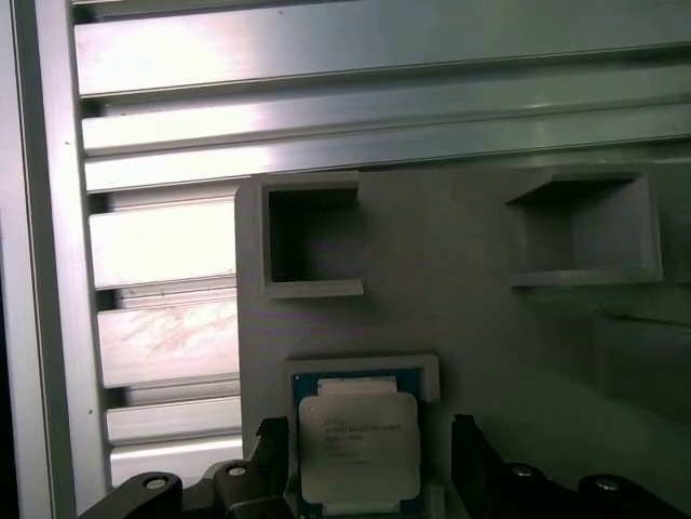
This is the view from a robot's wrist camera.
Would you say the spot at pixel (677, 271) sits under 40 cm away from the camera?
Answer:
Yep
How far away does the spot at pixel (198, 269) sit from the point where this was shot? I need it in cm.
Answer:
17.5 cm
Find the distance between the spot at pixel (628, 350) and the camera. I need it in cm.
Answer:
15.4 cm
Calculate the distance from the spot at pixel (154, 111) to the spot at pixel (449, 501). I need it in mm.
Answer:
195 mm
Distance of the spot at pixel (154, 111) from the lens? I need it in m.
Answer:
0.178 m
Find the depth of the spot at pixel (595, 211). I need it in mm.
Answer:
156 mm
